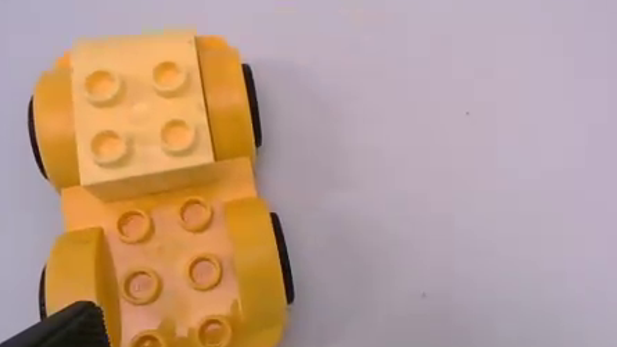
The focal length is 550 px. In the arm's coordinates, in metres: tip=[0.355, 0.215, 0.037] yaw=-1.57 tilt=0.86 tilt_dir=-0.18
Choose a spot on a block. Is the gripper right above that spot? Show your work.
Block: at (136, 88)
Going straight down, the gripper lands at: (319, 339)
Gap right in the image ≈ -0.053 m
Gap up in the image ≈ 0.058 m
Image right, in the arm's axes = (cos(yaw), sin(yaw)) = (cos(-1.57), sin(-1.57)) = (0.001, -1.000)
Image up, in the arm's axes = (-sin(yaw), cos(yaw)) = (1.000, 0.001)
Move = gap right × image right + gap up × image up = -0.053 × (0.001, -1.000) + 0.058 × (1.000, 0.001) = (0.058, 0.053) m
Target = tip + move = (0.355, 0.215) + (0.058, 0.053) = (0.413, 0.268) m
Distance to move = √(0.058² + 0.053²) = 0.079 m
Lined up (within 0.02 m)? 0.079 ≥ 0.02, so no
